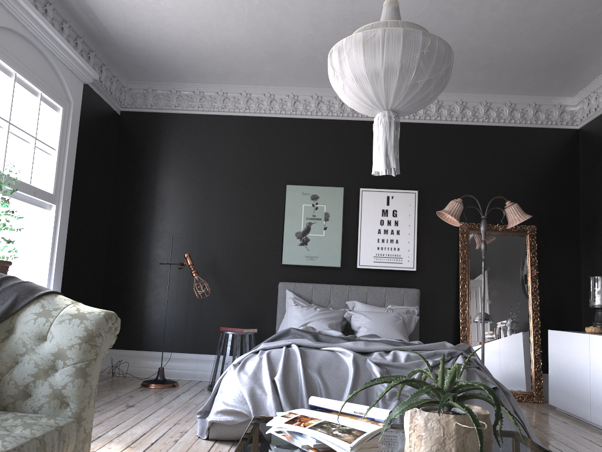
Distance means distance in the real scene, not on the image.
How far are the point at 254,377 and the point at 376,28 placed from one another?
2.57 m

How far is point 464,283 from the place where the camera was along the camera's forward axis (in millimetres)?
6607

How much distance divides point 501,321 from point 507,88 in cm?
297

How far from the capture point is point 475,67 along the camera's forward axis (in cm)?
616

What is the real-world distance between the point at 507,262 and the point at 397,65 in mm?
4461

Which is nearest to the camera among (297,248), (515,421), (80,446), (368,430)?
(515,421)

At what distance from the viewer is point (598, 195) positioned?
20.9 ft

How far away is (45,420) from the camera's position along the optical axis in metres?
2.46

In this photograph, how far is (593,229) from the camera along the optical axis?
253 inches

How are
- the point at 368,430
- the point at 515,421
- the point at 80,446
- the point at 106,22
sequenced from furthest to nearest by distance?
the point at 106,22, the point at 80,446, the point at 368,430, the point at 515,421

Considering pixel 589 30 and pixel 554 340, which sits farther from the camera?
pixel 554 340

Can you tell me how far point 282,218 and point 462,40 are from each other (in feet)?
9.87

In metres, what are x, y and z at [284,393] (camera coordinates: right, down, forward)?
(-0.12, 1.13, 3.74)

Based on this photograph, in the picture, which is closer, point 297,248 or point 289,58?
point 289,58

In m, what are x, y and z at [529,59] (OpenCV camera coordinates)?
(2.60, -2.00, 5.91)

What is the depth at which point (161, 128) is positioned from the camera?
279 inches

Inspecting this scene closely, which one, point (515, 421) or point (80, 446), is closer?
point (515, 421)

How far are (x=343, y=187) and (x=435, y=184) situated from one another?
1.23 meters

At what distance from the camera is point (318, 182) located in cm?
694

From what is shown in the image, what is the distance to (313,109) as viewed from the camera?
701 centimetres

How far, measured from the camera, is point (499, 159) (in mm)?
6904

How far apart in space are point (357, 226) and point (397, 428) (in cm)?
480

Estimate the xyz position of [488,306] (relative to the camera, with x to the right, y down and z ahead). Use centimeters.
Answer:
(236, 88, 655)
